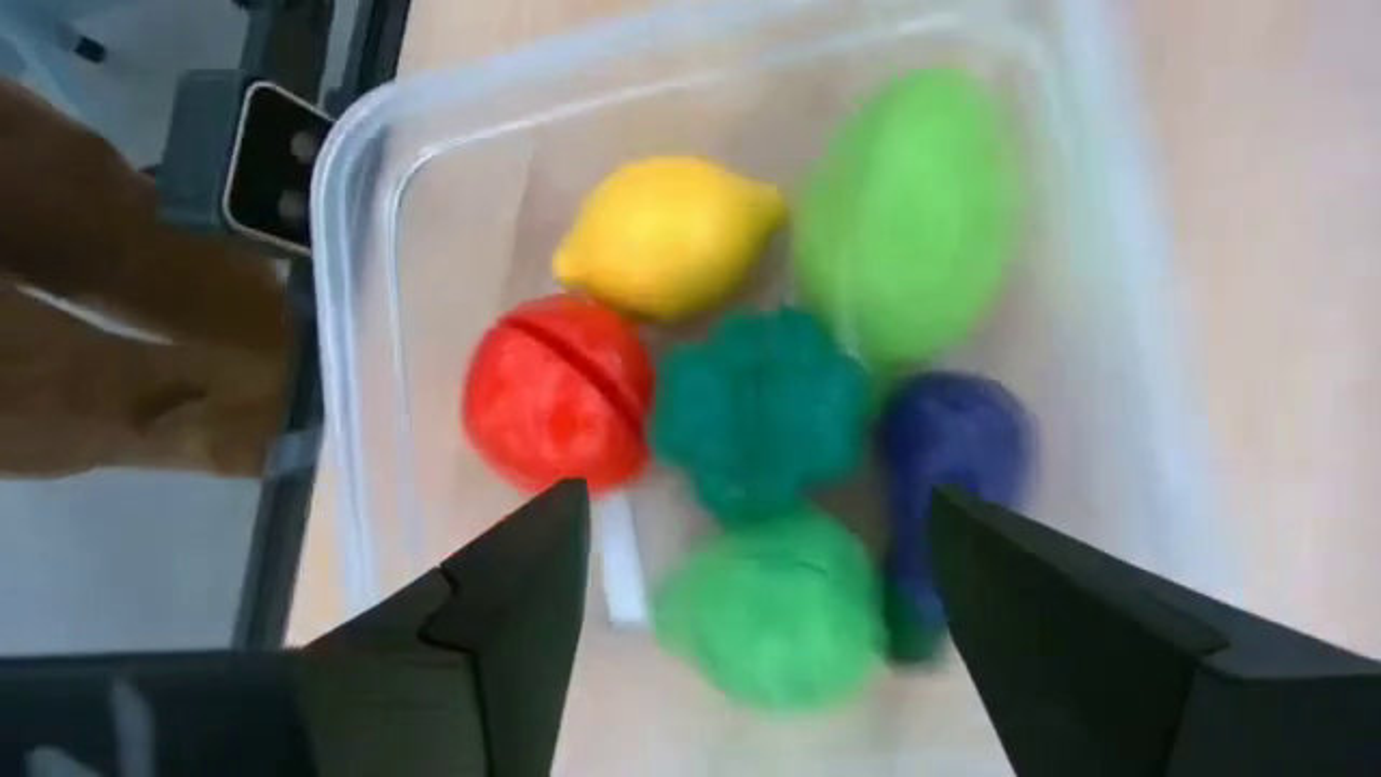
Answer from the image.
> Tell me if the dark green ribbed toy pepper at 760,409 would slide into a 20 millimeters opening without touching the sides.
No.
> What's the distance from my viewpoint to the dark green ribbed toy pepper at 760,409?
147 millimeters.
